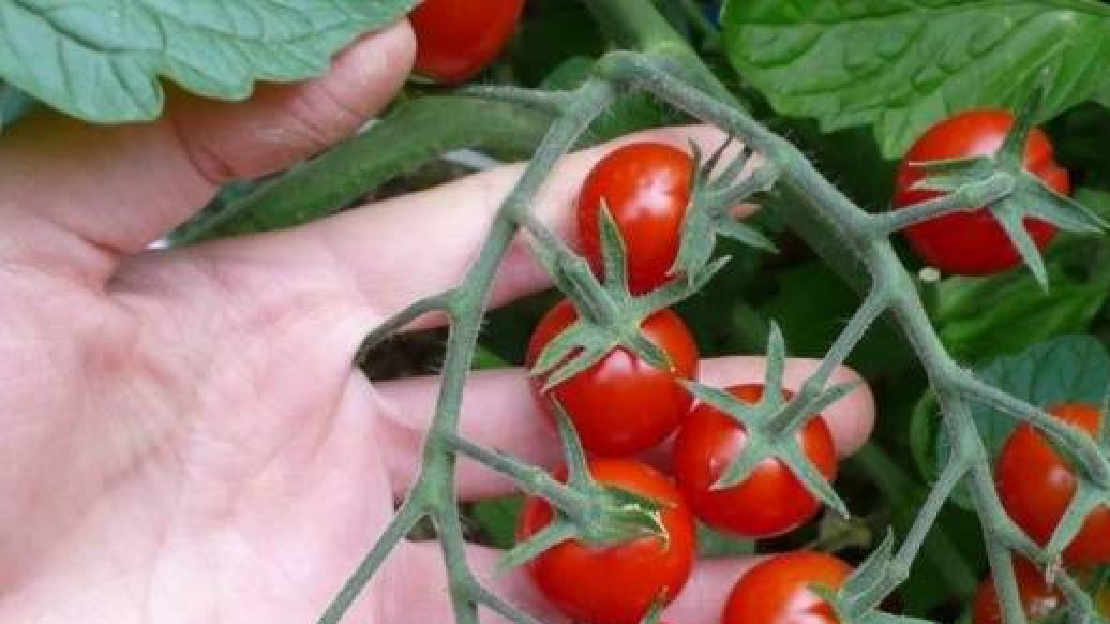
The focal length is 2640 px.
[INFO] object width the ripe red tomato @ (x=618, y=562): 26 mm.
[INFO] measured distance the tomato calyx @ (x=1001, y=194) to the green vine stem @ (x=470, y=592): 96 mm.
